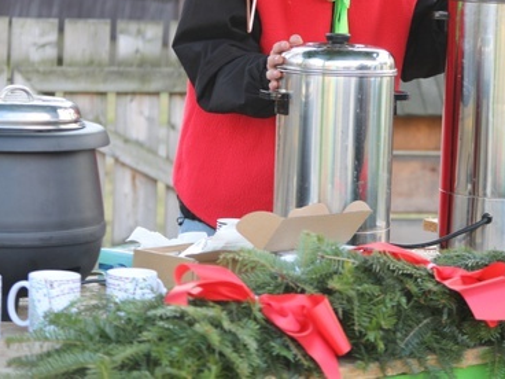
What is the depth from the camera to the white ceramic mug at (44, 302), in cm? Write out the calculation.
Edge pixels: (10, 320), (78, 272)
True span parallel to the image plane ≈ 14.6 cm
Span in the image = √((78 − 10)² + (320 − 272)²) = 83 px
Focal length ≈ 2660 px
Depth = focal length × true span / span in the image = 2660 × 14.6 / 83 = 467.9 cm
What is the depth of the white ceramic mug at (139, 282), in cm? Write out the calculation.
Edge pixels: (105, 293), (166, 289)
True span parallel to the image plane ≈ 10.7 cm
Span in the image = √((166 − 105)² + (293 − 289)²) = 61 px
Depth = focal length × true span / span in the image = 2660 × 10.7 / 61 = 466.6 cm
